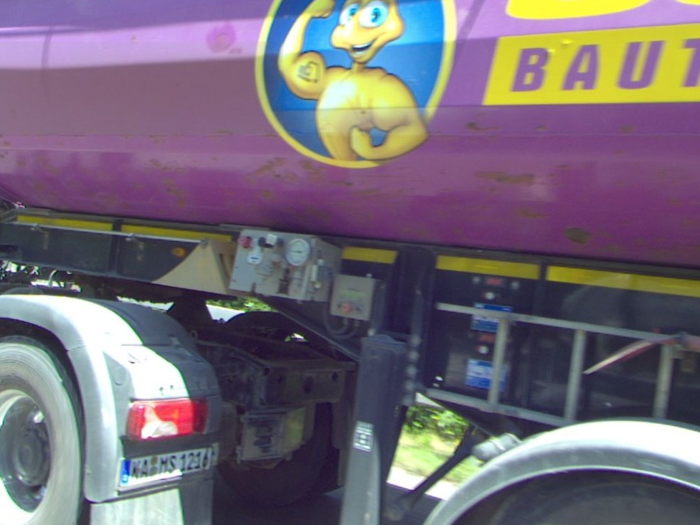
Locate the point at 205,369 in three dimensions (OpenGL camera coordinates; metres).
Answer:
(-0.52, -0.38, -2.58)

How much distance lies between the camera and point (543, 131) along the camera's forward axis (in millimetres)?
2152

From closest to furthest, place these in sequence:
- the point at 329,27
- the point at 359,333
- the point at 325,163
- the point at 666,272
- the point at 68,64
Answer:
1. the point at 666,272
2. the point at 329,27
3. the point at 325,163
4. the point at 68,64
5. the point at 359,333

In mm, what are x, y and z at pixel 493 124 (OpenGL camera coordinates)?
(450, 414, -2226)

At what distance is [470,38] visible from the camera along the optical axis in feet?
7.34

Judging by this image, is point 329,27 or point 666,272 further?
point 329,27

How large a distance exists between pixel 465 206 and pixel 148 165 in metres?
1.52

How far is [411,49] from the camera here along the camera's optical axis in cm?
234

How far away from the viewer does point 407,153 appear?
2438 millimetres

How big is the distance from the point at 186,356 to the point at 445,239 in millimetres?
1082

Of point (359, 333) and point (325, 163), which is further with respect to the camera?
point (359, 333)

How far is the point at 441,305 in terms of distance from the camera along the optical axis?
8.41 ft

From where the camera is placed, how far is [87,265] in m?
3.58

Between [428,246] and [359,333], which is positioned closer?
[428,246]

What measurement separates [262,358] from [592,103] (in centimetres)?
149

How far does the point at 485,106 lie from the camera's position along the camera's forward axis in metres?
2.21

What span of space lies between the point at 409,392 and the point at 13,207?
3353mm

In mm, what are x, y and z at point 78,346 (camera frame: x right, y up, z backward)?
(-1144, -343, -3003)

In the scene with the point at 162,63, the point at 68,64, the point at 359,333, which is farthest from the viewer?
the point at 359,333

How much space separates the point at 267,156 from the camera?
2794 millimetres

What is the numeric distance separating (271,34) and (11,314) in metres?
2.48

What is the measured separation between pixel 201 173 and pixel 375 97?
1003 mm

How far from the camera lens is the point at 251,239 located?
326 centimetres
